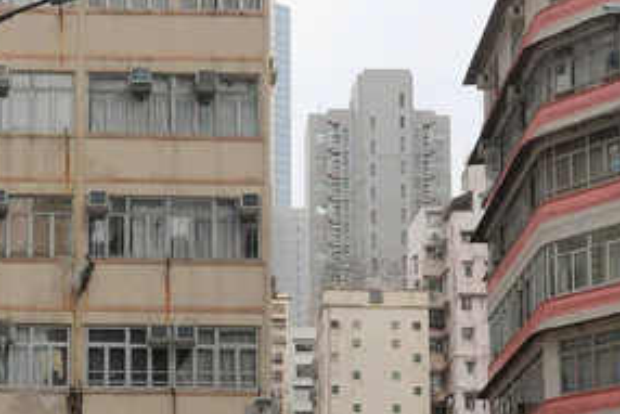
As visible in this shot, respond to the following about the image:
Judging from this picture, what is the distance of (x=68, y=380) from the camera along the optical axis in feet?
158

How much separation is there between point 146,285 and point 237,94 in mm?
4983

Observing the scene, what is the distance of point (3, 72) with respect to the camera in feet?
161

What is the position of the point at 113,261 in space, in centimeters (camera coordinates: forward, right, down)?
(4863, -446, 123)

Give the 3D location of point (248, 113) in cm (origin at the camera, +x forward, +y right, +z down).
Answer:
(4974, -144, -217)

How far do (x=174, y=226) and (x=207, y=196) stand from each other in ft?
3.35

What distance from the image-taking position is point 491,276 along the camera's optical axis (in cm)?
5904

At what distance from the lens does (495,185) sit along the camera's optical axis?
56.6 meters

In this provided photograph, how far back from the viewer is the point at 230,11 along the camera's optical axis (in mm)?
50117

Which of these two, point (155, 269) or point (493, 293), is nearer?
point (155, 269)

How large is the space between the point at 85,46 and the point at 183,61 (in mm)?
2304

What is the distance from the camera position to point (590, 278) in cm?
4735

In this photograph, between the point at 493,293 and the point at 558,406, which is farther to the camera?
the point at 493,293

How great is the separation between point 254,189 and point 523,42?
24.9ft

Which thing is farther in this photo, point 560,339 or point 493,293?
point 493,293

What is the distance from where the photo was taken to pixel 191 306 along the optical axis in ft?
159

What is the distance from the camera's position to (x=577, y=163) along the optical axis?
1906 inches

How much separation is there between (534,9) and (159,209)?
10173mm

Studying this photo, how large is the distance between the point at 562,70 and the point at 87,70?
10988 millimetres

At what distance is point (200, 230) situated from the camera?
49.1m

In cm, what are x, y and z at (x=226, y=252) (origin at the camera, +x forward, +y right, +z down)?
(4897, -191, 104)
